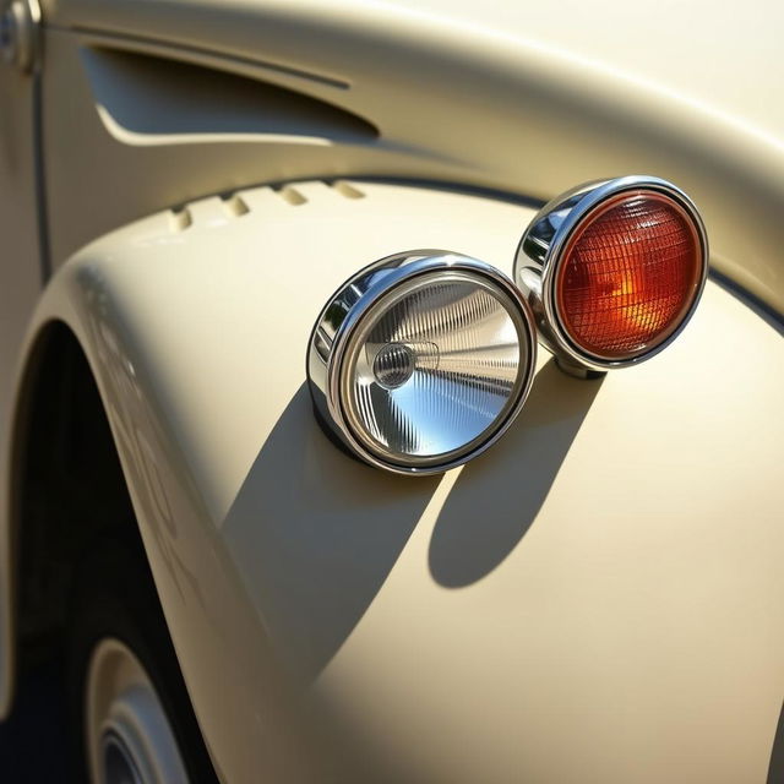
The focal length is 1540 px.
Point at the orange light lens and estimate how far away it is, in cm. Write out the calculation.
Location: (629, 275)
Opposite edges: (589, 353), (668, 197)
Size in the image = sqrt((668 - 589)^2 + (353 - 197)^2) = 175 px
True size: about 13.7 cm
Distance = focal length * true size / size in the image = 1540 * 13.7 / 175 = 120.6 cm
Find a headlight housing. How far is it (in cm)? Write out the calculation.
Location: (423, 360)
Opposite edges: (327, 429), (516, 289)
Size in the image = sqrt((516 - 327)^2 + (429 - 289)^2) = 235 px
True size: about 17.7 cm
Distance = focal length * true size / size in the image = 1540 * 17.7 / 235 = 116.0 cm
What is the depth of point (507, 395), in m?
1.19
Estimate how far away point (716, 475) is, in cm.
123.1
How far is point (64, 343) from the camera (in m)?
1.61
